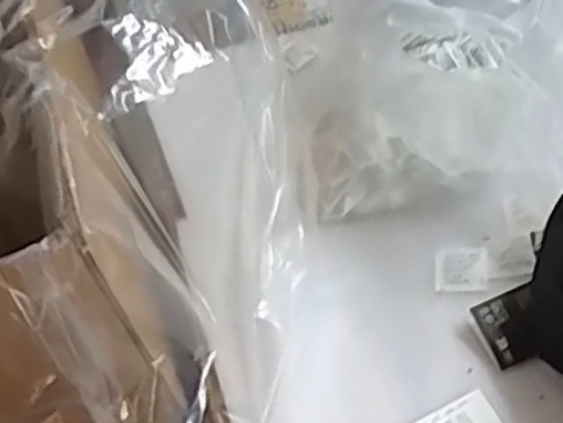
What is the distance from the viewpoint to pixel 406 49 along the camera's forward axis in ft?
1.982

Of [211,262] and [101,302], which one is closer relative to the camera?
[101,302]

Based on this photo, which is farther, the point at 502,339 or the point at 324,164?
the point at 324,164

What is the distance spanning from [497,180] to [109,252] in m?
0.317

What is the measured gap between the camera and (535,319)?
0.523 metres

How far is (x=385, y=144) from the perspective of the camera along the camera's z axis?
0.665m

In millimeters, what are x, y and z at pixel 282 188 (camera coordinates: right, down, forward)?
(1, -17, 610)

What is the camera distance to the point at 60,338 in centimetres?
43.8

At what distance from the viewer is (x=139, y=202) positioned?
58.2 cm

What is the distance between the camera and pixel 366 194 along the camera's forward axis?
651mm

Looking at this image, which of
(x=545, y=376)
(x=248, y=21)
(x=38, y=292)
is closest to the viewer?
(x=38, y=292)

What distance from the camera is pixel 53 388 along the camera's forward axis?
438mm

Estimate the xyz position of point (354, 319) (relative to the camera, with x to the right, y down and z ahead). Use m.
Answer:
(0.056, 0.083, 0.604)

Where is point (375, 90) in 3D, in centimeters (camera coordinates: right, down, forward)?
(7.8, -10.0, 65.9)

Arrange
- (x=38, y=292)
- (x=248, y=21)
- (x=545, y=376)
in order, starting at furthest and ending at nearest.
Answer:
1. (x=248, y=21)
2. (x=545, y=376)
3. (x=38, y=292)

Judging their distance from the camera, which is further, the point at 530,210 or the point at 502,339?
the point at 530,210

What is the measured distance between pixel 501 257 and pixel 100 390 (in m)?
0.312

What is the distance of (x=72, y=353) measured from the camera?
1.461ft

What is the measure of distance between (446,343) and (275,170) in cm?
18.0

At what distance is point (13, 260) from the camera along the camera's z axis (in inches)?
16.98

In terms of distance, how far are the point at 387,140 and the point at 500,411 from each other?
0.252m

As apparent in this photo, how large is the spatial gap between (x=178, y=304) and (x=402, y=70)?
255 mm

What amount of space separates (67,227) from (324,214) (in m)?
0.259
